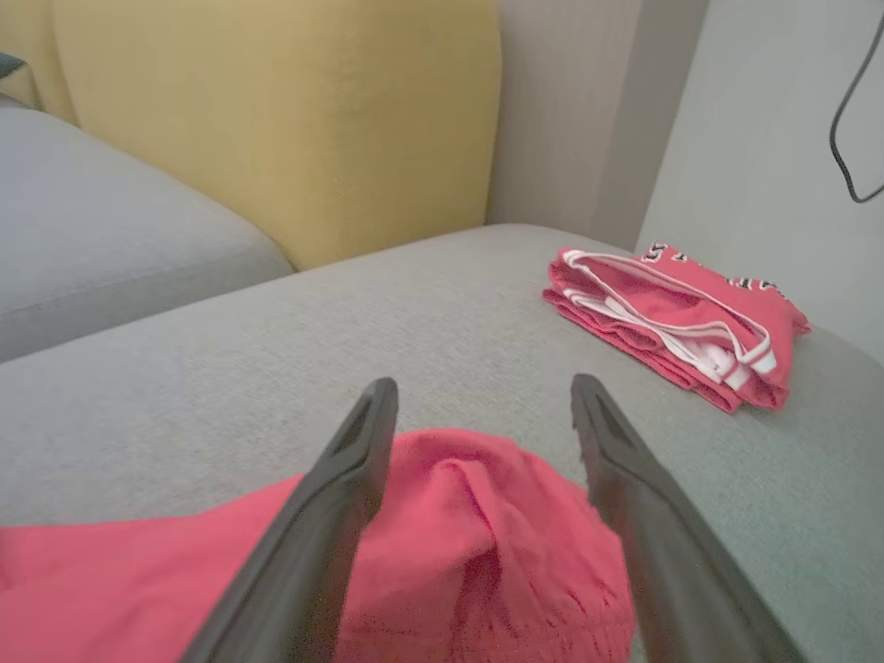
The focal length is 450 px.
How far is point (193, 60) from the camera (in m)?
0.615
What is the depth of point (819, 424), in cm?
31.2
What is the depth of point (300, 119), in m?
0.514
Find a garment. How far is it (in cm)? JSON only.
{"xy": [708, 325], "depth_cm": 31.8}
